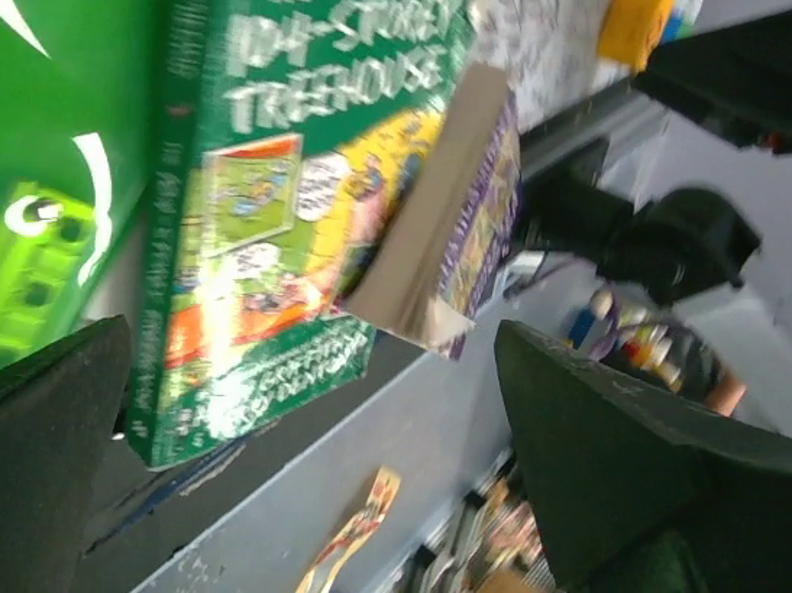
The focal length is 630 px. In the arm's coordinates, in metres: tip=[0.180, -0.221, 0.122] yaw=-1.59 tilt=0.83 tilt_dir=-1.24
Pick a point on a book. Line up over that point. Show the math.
Book: pixel (317, 44)
Going straight down, the gripper lands at: (99, 189)
Gap right in the image ≈ 0.071 m
Gap up in the image ≈ 0.039 m
Image right, in the arm's axes = (cos(yaw), sin(yaw)) = (cos(-1.59), sin(-1.59)) = (-0.019, -1.000)
Image up, in the arm's axes = (-sin(yaw), cos(yaw)) = (1.000, -0.019)
Move = gap right * image right + gap up * image up = 0.071 * (-0.019, -1.000) + 0.039 * (1.000, -0.019) = (0.038, -0.072) m
Target = tip + move = (0.180, -0.221) + (0.038, -0.072) = (0.218, -0.293) m
Distance to move = sqrt(0.038^2 + (-0.072)^2) = 0.081 m
Lined up before moving (within 0.02 m)? 0.081 >= 0.02, so no
